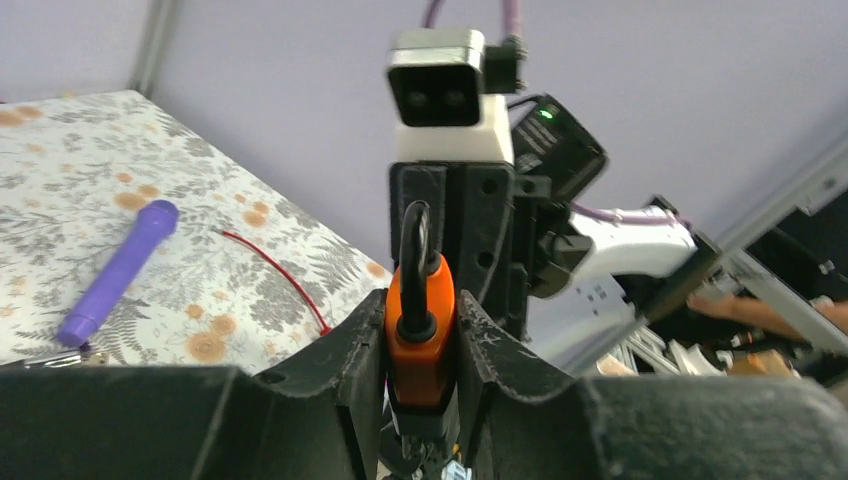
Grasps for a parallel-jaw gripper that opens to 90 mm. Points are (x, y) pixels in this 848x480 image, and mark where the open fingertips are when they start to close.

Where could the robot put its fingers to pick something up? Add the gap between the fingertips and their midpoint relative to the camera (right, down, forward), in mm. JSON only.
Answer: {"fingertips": [[99, 264], [148, 279]], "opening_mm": 54, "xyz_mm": [-369, 33, 521]}

